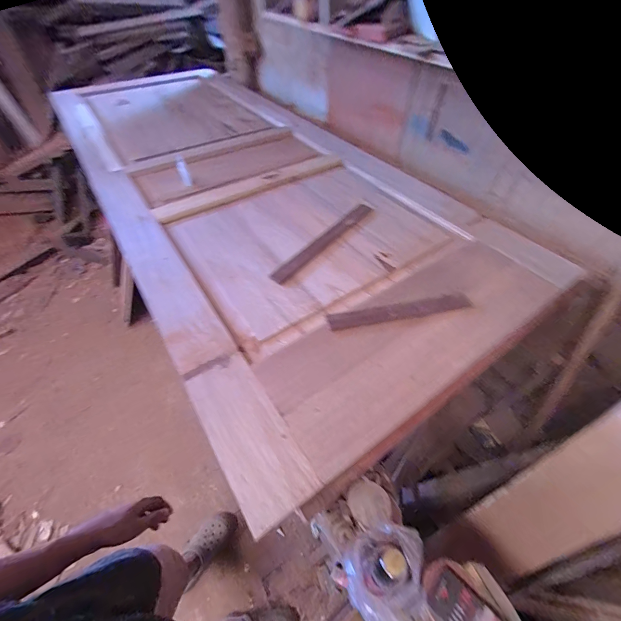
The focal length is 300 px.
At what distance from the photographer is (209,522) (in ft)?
4.017

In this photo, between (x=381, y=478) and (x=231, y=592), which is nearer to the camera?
(x=381, y=478)

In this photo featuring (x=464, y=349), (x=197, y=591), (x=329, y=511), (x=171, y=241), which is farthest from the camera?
(x=197, y=591)

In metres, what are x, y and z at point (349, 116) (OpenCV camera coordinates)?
(0.184, -0.910, 1.402)

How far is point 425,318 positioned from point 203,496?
1.294 meters

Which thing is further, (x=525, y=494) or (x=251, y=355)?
(x=525, y=494)

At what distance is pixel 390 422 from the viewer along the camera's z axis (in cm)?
44.8

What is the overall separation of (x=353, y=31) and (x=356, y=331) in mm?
951

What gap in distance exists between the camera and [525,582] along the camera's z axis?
682mm

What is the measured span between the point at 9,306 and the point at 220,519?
203.9 centimetres

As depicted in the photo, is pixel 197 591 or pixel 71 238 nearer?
pixel 197 591

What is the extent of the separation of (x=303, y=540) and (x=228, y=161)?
1458 millimetres

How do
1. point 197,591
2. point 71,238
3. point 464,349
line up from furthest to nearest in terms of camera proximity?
point 71,238, point 197,591, point 464,349

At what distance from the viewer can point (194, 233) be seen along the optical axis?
0.834 meters

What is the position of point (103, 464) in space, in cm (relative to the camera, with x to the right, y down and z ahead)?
(-100.4, 74.5, 144.9)

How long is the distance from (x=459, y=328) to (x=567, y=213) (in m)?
0.679

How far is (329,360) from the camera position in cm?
51.2

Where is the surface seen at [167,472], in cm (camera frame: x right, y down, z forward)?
(-66.5, 75.7, 139.4)

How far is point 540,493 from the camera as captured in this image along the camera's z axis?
23.44 inches

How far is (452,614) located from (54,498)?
5.438 ft

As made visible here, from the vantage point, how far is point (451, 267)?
2.160ft

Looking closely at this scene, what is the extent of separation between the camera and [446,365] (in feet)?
1.670

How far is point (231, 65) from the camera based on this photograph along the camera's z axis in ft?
6.953
